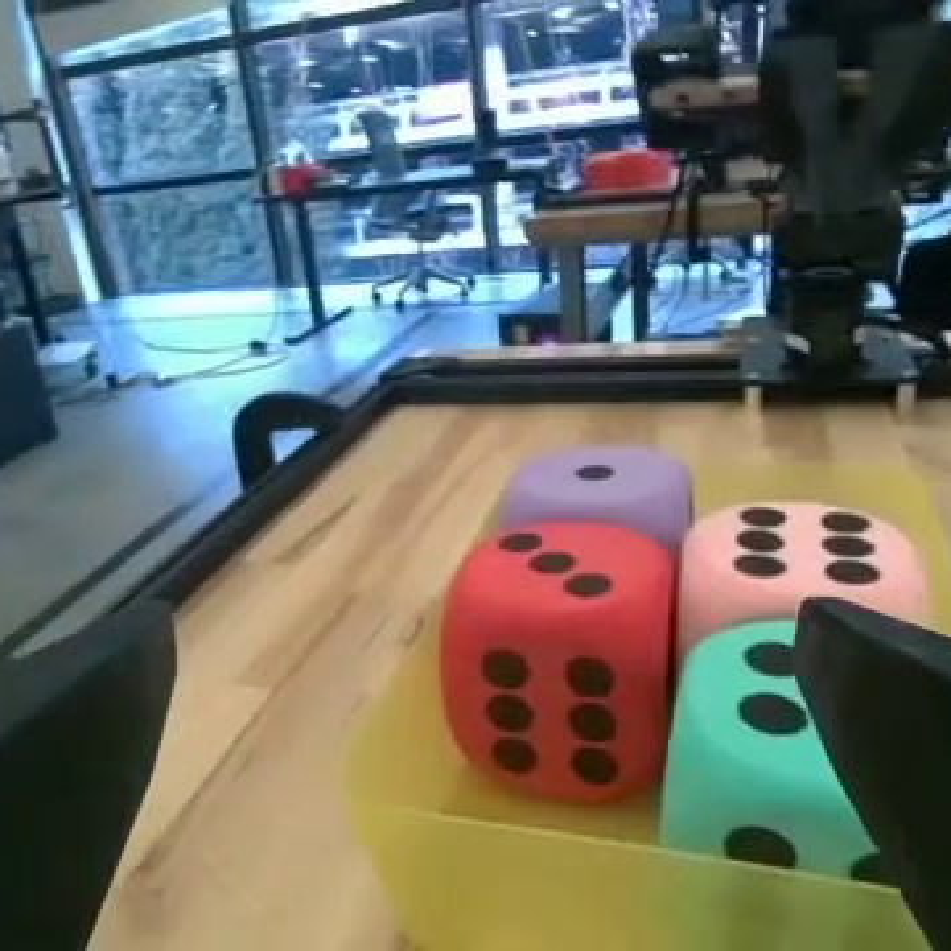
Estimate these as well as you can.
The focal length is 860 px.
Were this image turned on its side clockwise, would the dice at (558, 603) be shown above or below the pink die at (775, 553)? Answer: above
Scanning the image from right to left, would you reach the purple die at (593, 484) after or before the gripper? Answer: before
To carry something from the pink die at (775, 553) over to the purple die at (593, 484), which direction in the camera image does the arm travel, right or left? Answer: left
